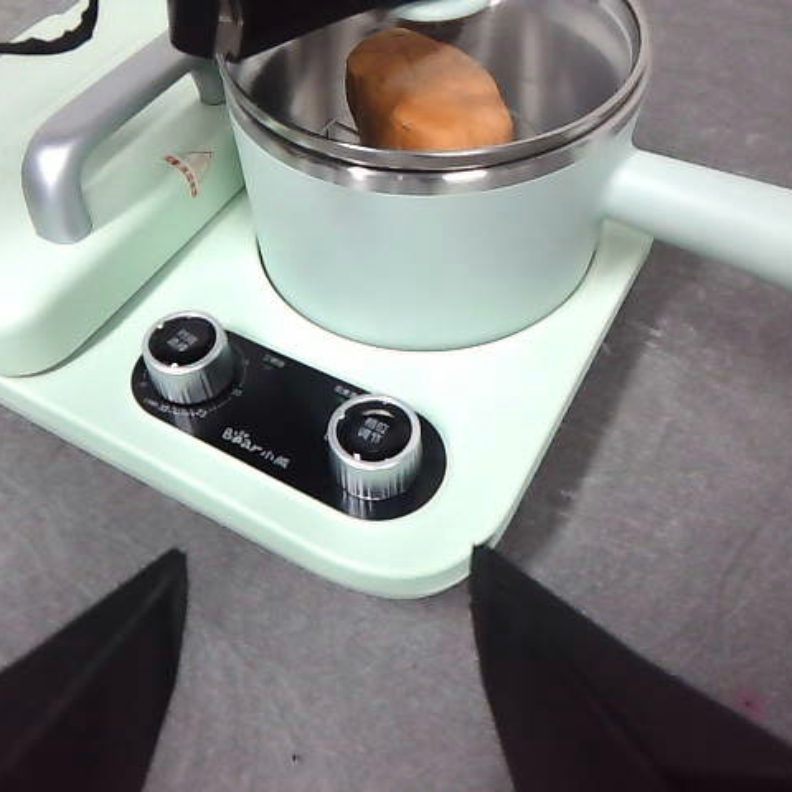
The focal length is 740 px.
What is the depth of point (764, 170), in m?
0.44
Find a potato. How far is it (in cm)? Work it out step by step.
Location: (429, 93)
Edge pixels: (345, 89), (499, 89)
Size in pixels = 499 - 345 = 154 px
Actual size ≈ 5.9 cm
Distance from the camera = focal length * actual size / size in pixels = 740 * 5.9 / 154 = 28.4 cm
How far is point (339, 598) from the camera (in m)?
0.30
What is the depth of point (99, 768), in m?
0.09
